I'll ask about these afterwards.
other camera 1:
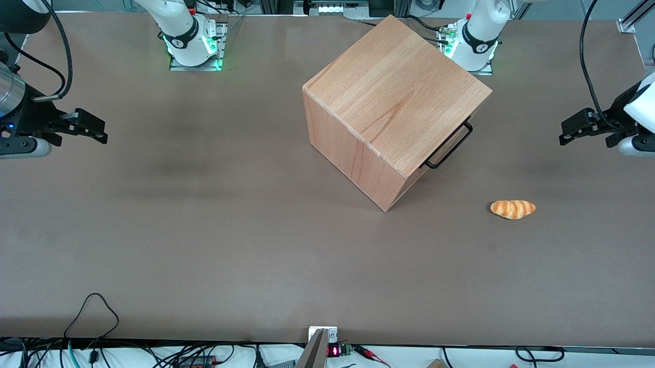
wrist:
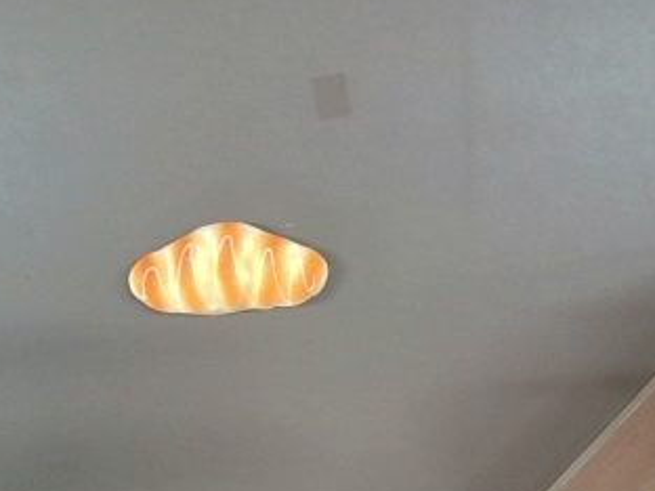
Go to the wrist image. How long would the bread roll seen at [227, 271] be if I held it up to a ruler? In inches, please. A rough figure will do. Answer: 5
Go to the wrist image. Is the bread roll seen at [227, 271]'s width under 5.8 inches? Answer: yep
